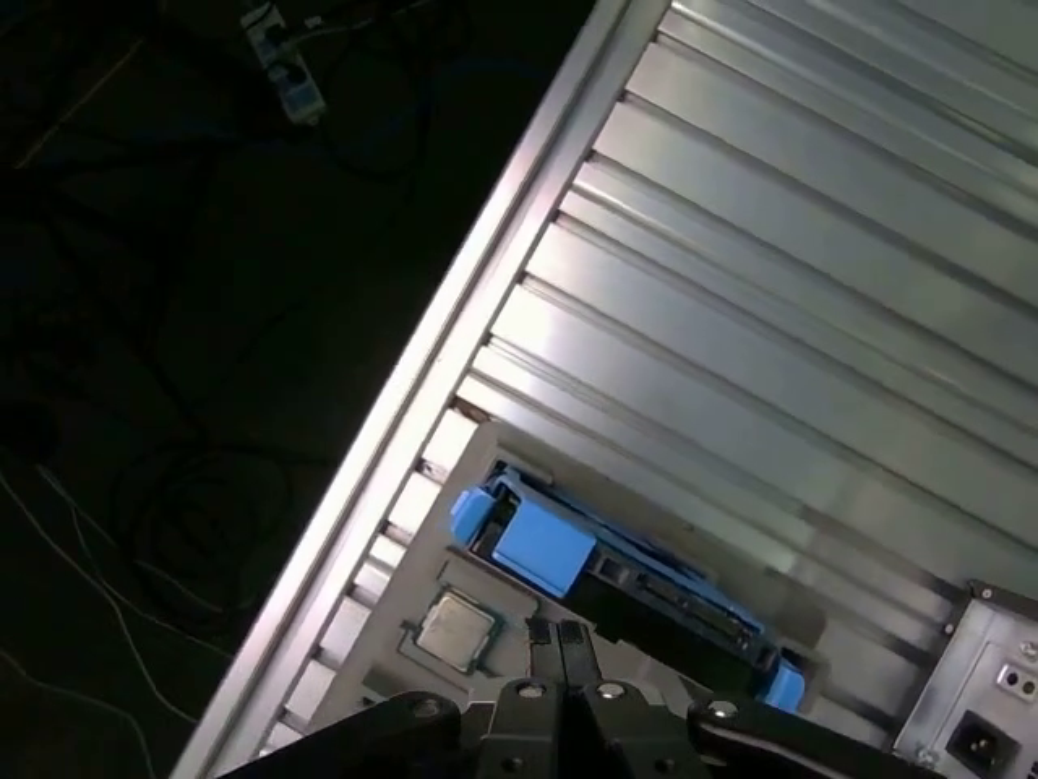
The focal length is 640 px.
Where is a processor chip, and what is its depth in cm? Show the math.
Pixel: (456, 632)
Endpoints: (427, 615), (483, 647)
Span in pixels = sqrt((483 - 427)^2 + (647 - 615)^2) = 64 px
Physical span: about 3.4 cm
Distance = focal length * physical span / span in pixels = 640 * 3.4 / 64 = 34.0 cm
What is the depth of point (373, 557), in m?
0.358
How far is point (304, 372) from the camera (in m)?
1.194
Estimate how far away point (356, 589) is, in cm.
36.0
